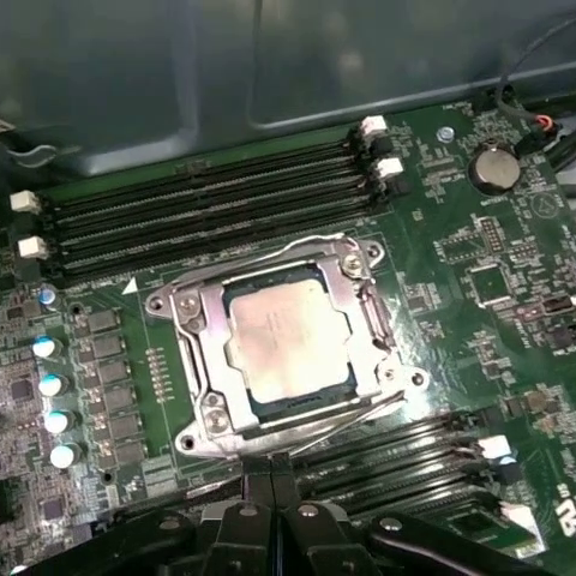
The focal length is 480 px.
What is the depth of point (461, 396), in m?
0.190
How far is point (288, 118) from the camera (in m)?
0.207
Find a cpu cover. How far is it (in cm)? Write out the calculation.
Pixel: (203, 359)
Edges: (256, 256), (310, 438)
Apparent span = √((310 - 256)² + (438 - 256)²) = 190 px
Physical span ≈ 7.5 cm
Distance = focal length × physical span / apparent span = 480 × 7.5 / 190 = 18.9 cm
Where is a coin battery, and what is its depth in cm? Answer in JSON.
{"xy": [493, 165], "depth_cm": 21.0}
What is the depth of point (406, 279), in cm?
20.2
